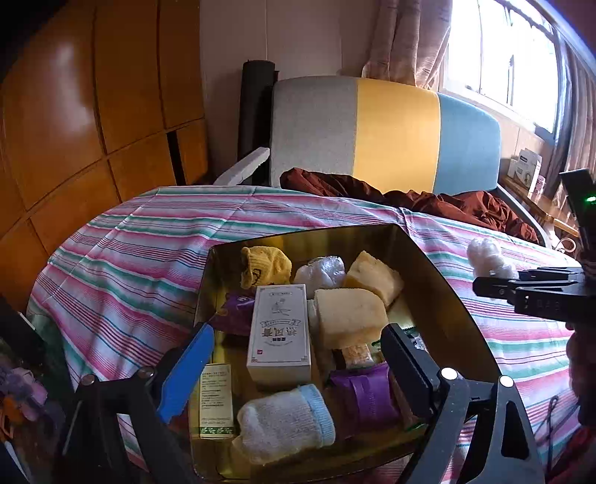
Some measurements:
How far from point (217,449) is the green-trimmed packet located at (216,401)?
roughly 5.5 centimetres

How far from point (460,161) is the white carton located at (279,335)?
roughly 108.0 centimetres

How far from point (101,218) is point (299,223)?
roughly 62.0 centimetres

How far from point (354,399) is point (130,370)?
roughly 25.0 centimetres

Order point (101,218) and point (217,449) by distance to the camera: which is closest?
point (217,449)

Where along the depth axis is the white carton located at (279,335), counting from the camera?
roughly 18.9 centimetres

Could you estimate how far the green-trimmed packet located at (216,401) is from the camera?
roughly 15.8 centimetres

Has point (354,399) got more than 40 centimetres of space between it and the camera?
no

